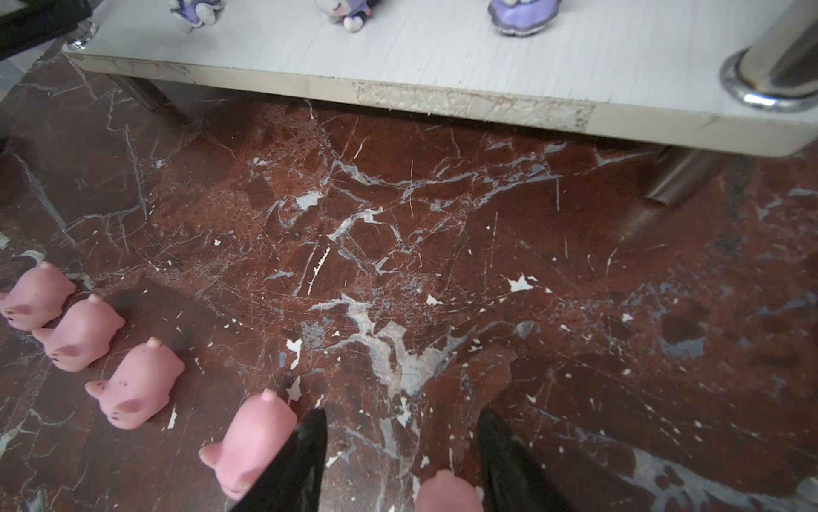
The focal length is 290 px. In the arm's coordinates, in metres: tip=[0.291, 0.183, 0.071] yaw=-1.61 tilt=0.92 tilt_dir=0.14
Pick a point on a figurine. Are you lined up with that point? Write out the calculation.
Figurine: pixel (532, 18)
Spot straight below the gripper: (423, 414)
Error right in the picture ≈ 0.068 m
Error up in the picture ≈ 0.150 m
Picture right, in the arm's axes = (cos(yaw), sin(yaw)) = (cos(-1.61), sin(-1.61)) = (-0.039, -0.999)
Picture up, in the arm's axes = (-sin(yaw), cos(yaw)) = (0.999, -0.039)
Move = error right · picture right + error up · picture up = 0.068 · (-0.039, -0.999) + 0.150 · (0.999, -0.039) = (0.147, -0.074) m
Goal = tip + move = (0.291, 0.183) + (0.147, -0.074) = (0.438, 0.109) m
Length of the move = √(0.147² + (-0.074)²) = 0.165 m
Lined up (within 0.02 m)? 0.165 ≥ 0.02, so no
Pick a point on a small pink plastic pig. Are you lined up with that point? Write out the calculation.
Small pink plastic pig: pixel (134, 395)
Spot straight below the gripper: (423, 414)
Error right in the picture ≈ -0.163 m
Error up in the picture ≈ 0.011 m
Picture right, in the arm's axes = (cos(yaw), sin(yaw)) = (cos(-1.61), sin(-1.61)) = (-0.039, -0.999)
Picture up, in the arm's axes = (-sin(yaw), cos(yaw)) = (0.999, -0.039)
Move = error right · picture right + error up · picture up = -0.163 · (-0.039, -0.999) + 0.011 · (0.999, -0.039) = (0.017, 0.162) m
Goal = tip + move = (0.291, 0.183) + (0.017, 0.162) = (0.308, 0.345) m
Length of the move = √(0.017² + 0.162²) = 0.163 m
Lined up (within 0.02 m)? 0.163 ≥ 0.02, so no
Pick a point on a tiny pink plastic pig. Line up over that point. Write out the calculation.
Tiny pink plastic pig: pixel (75, 344)
Spot straight below the gripper: (423, 414)
Error right in the picture ≈ -0.227 m
Error up in the picture ≈ 0.040 m
Picture right, in the arm's axes = (cos(yaw), sin(yaw)) = (cos(-1.61), sin(-1.61)) = (-0.039, -0.999)
Picture up, in the arm's axes = (-sin(yaw), cos(yaw)) = (0.999, -0.039)
Move = error right · picture right + error up · picture up = -0.227 · (-0.039, -0.999) + 0.040 · (0.999, -0.039) = (0.049, 0.225) m
Goal = tip + move = (0.291, 0.183) + (0.049, 0.225) = (0.340, 0.408) m
Length of the move = √(0.049² + 0.225²) = 0.230 m
Lined up already (within 0.02 m)? 0.230 ≥ 0.02, so no
